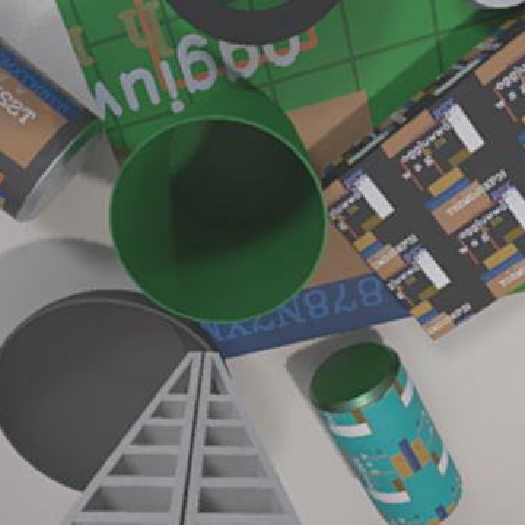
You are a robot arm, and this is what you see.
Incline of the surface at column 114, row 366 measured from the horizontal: 0 degrees
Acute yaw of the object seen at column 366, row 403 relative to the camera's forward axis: 29 degrees
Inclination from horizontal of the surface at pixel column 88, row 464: 70 degrees
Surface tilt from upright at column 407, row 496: 85 degrees
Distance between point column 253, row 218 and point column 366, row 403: 135 mm
